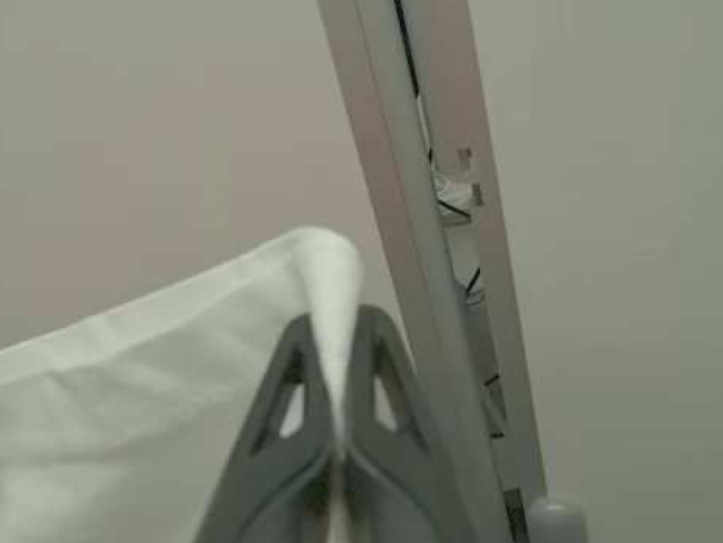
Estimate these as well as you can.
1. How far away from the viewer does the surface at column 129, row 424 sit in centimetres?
13.0 cm.
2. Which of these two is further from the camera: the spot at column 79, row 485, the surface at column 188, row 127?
The surface at column 188, row 127.
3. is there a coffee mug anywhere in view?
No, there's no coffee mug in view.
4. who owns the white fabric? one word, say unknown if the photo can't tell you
Unknown
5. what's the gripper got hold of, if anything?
It's pinching a piece of white fabric between its two fingers.
